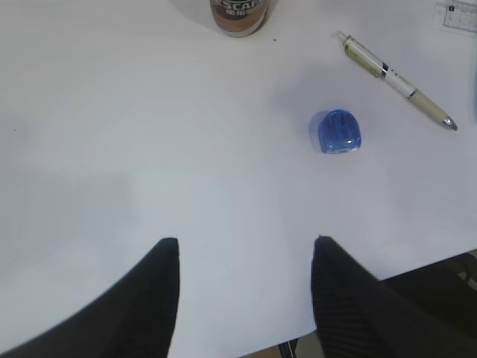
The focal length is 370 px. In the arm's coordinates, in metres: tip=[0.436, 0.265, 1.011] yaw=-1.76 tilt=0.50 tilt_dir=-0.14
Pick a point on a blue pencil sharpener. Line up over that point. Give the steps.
Blue pencil sharpener: pixel (338, 130)
Spot straight below the gripper: (249, 232)
Error right in the image ≈ 0.084 m
Error up in the image ≈ 0.095 m
Image right, in the arm's axes = (cos(yaw), sin(yaw)) = (cos(-1.76), sin(-1.76)) = (-0.188, -0.982)
Image up, in the arm's axes = (-sin(yaw), cos(yaw)) = (0.982, -0.188)
Move = error right · image right + error up · image up = 0.084 · (-0.188, -0.982) + 0.095 · (0.982, -0.188) = (0.077, -0.100) m
New position = tip + move = (0.436, 0.265) + (0.077, -0.100) = (0.513, 0.165) m
Length of the move = √(0.077² + (-0.100)²) = 0.126 m
Lined up already (within 0.02 m)? 0.126 ≥ 0.02, so no
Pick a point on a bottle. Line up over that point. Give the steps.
Bottle: pixel (239, 18)
Spot straight below the gripper: (249, 232)
Error right in the image ≈ -0.010 m
Error up in the image ≈ 0.194 m
Image right, in the arm's axes = (cos(yaw), sin(yaw)) = (cos(-1.76), sin(-1.76)) = (-0.188, -0.982)
Image up, in the arm's axes = (-sin(yaw), cos(yaw)) = (0.982, -0.188)
Move = error right · image right + error up · image up = -0.010 · (-0.188, -0.982) + 0.194 · (0.982, -0.188) = (0.192, -0.027) m
New position = tip + move = (0.436, 0.265) + (0.192, -0.027) = (0.628, 0.238) m
Length of the move = √(0.192² + (-0.027)²) = 0.194 m
Lined up already (within 0.02 m)? 0.194 ≥ 0.02, so no
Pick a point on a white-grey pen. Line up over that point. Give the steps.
White-grey pen: pixel (355, 50)
Spot straight below the gripper: (249, 232)
Error right in the image ≈ 0.103 m
Error up in the image ≈ 0.178 m
Image right, in the arm's axes = (cos(yaw), sin(yaw)) = (cos(-1.76), sin(-1.76)) = (-0.188, -0.982)
Image up, in the arm's axes = (-sin(yaw), cos(yaw)) = (0.982, -0.188)
Move = error right · image right + error up · image up = 0.103 · (-0.188, -0.982) + 0.178 · (0.982, -0.188) = (0.155, -0.135) m
New position = tip + move = (0.436, 0.265) + (0.155, -0.135) = (0.591, 0.130) m
Length of the move = √(0.155² + (-0.135)²) = 0.206 m
Lined up already (within 0.02 m)? 0.206 ≥ 0.02, so no
